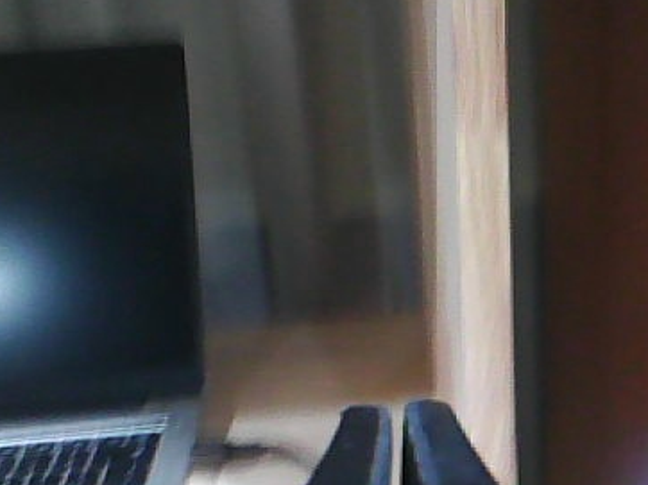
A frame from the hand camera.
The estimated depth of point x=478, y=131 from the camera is 28 cm.
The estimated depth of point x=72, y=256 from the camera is 54 cm.
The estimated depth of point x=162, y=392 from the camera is 54 cm.
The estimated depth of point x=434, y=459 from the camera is 10 cm.
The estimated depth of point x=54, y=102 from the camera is 55 cm.
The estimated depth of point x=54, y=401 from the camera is 54 cm.
